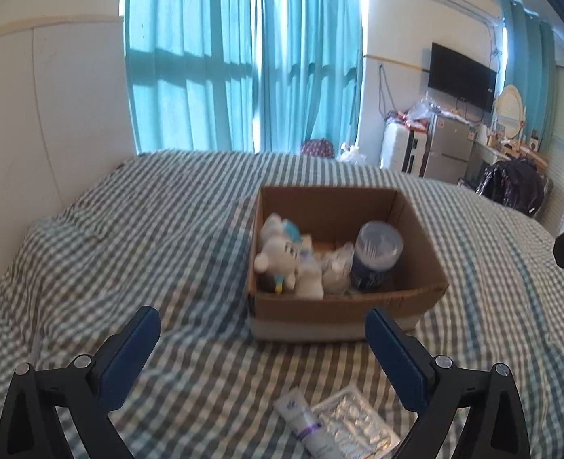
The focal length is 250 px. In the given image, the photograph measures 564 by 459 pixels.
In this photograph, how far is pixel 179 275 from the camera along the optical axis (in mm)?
327

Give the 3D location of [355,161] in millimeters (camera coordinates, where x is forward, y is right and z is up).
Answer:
(1619, 509, 464)

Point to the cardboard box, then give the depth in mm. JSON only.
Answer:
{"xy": [336, 315], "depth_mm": 230}

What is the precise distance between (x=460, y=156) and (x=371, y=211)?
185.0cm

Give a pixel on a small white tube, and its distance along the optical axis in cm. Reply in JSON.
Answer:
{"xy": [310, 434], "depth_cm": 17.7}

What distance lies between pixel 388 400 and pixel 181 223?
0.443 meters

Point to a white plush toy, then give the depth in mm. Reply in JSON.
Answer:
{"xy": [278, 254], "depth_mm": 252}

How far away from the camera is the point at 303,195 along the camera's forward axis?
363mm

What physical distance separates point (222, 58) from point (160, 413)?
1559mm

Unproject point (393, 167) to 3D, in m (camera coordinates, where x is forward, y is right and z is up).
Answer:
(1.751, 0.871, 0.481)

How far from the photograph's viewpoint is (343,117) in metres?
2.104

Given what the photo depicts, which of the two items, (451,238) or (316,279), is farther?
(451,238)

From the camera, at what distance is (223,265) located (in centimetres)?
35.4

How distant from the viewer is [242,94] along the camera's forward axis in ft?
5.535

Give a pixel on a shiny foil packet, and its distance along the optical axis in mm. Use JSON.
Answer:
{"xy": [357, 422], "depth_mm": 194}

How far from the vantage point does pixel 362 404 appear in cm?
21.5

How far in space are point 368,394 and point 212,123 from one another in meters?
1.452

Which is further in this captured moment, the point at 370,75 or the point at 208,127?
the point at 370,75

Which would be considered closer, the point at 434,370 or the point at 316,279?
the point at 434,370

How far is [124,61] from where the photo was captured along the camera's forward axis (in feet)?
1.711

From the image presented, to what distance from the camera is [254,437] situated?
7.29 inches

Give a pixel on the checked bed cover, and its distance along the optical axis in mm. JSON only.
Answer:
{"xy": [130, 252], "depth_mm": 375}
